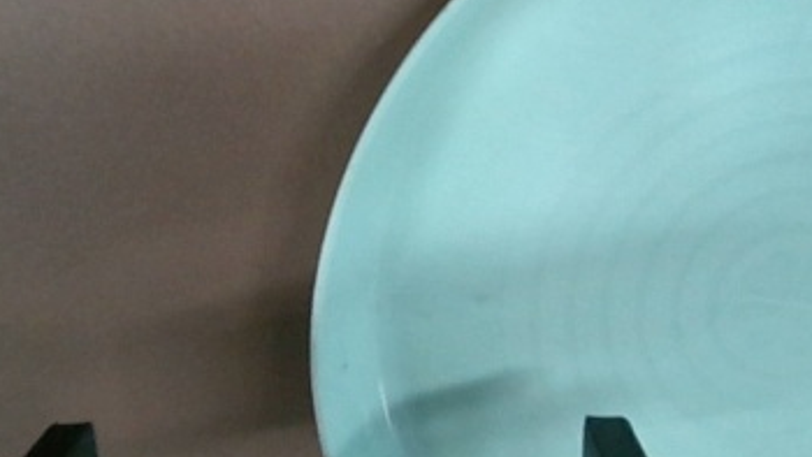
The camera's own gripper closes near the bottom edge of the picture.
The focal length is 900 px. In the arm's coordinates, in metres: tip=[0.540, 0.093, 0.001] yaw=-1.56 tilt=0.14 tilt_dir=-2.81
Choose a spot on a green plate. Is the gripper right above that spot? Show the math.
Green plate: at (762, 235)
Going straight down, the gripper lands at: (342, 445)
Gap right in the picture ≈ 0.080 m
Gap up in the picture ≈ 0.034 m
Picture right, in the arm's axes = (cos(yaw), sin(yaw)) = (cos(-1.56), sin(-1.56)) = (0.011, -1.000)
Picture up, in the arm's axes = (-sin(yaw), cos(yaw)) = (1.000, 0.011)
Move = gap right × picture right + gap up × picture up = 0.080 × (0.011, -1.000) + 0.034 × (1.000, 0.011) = (0.035, -0.080) m
New position = tip + move = (0.540, 0.093) + (0.035, -0.080) = (0.575, 0.013) m
Length of the move = √(0.035² + (-0.080)²) = 0.087 m
Lined up (within 0.02 m)? 0.087 ≥ 0.02, so no
